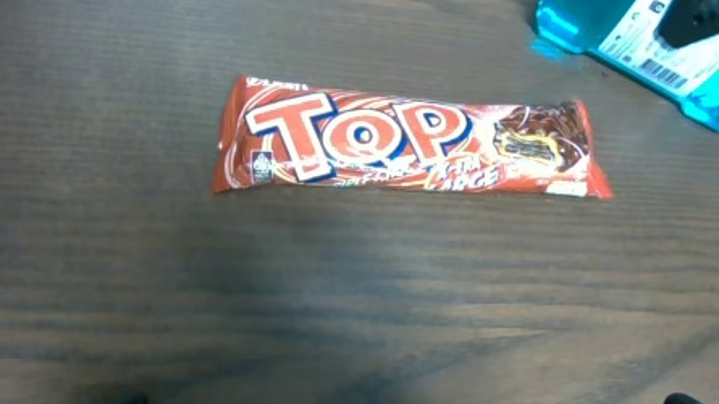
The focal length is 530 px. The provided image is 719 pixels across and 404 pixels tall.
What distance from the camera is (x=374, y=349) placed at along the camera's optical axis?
19.0 centimetres

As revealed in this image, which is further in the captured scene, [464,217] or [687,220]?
[687,220]

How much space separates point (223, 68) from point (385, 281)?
120 mm

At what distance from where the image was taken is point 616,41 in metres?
0.278

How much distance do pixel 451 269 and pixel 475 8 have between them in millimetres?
164

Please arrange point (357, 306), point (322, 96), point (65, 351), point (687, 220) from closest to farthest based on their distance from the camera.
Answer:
1. point (65, 351)
2. point (357, 306)
3. point (322, 96)
4. point (687, 220)

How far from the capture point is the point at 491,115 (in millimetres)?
239

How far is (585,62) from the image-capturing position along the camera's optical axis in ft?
0.971

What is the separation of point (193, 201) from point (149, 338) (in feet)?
0.178

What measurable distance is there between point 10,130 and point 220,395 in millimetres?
127

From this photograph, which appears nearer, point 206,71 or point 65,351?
point 65,351

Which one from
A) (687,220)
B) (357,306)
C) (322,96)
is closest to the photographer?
(357,306)

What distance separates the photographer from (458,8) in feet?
0.971

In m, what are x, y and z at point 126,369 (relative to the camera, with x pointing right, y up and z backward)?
(-0.075, -0.054, -0.171)

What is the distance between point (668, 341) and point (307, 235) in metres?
0.162

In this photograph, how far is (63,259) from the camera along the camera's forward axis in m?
0.186

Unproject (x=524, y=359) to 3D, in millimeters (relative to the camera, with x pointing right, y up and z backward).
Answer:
(65, -62, -199)

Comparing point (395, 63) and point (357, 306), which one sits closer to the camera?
point (357, 306)

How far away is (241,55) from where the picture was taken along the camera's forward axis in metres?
0.247

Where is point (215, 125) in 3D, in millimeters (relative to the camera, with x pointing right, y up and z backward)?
(-59, 31, -225)

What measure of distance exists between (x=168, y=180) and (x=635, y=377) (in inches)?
8.01

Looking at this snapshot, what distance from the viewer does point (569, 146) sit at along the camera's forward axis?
24.0 centimetres

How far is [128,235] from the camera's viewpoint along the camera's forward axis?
0.194 m
